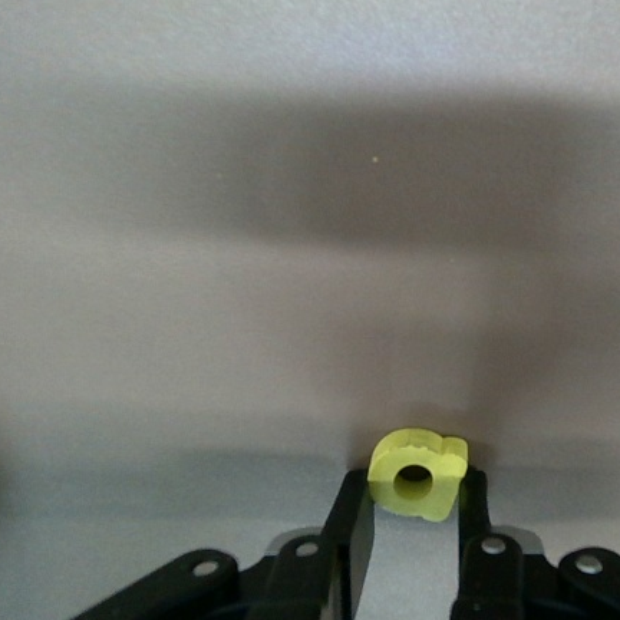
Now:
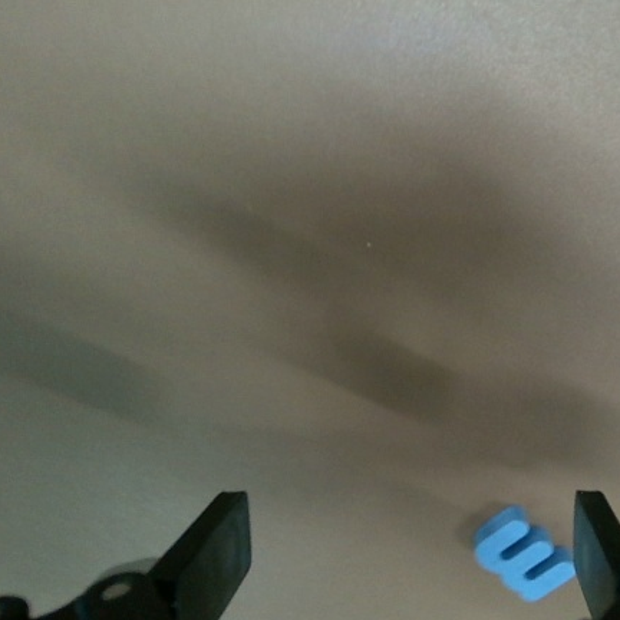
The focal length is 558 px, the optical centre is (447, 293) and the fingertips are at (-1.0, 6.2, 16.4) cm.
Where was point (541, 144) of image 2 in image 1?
out of view
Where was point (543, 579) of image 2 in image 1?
out of view
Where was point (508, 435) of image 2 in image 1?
out of view
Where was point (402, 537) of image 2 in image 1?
[566, 501]
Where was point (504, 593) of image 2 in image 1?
out of view
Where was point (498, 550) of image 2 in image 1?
out of view
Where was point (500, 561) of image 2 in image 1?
out of view
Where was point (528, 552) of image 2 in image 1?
out of view
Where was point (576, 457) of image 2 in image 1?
out of view
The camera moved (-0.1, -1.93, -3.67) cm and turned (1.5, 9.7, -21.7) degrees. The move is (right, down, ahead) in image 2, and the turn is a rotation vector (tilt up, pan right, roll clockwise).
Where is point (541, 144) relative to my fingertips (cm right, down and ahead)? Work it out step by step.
In image 1: out of view, so can't triangulate
Estimated depth ≈ 15.2 cm
Right of the camera = (x − centre x) × depth / focal length = (541 − 447) × 15.2 / 558 = 2.6 cm
Down from the camera = (y − centre y) × depth / focal length = (144 − 293) × 15.2 / 558 = -4.1 cm
From the fingertips = (right, down, depth) − fingertips = (2.6, -4.1, 15.2) − (-1.0, 6.2, 16.4) = (3.6, -10.3, -1.2) cm
Between the fingers? no
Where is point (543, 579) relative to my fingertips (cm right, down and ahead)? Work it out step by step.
In image 1: out of view, so can't triangulate
Estimated depth ≈ 20.1 cm
Right of the camera = (x − centre x) × depth / focal length = (543 − 447) × 20.1 / 558 = 3.5 cm
Down from the camera = (y − centre y) × depth / focal length = (579 − 293) × 20.1 / 558 = 10.3 cm
From the fingertips = (right, down, depth) − fingertips = (3.5, 10.3, 20.1) − (-1.0, 6.2, 16.4) = (4.5, 4.1, 3.7) cm
Between the fingers? no
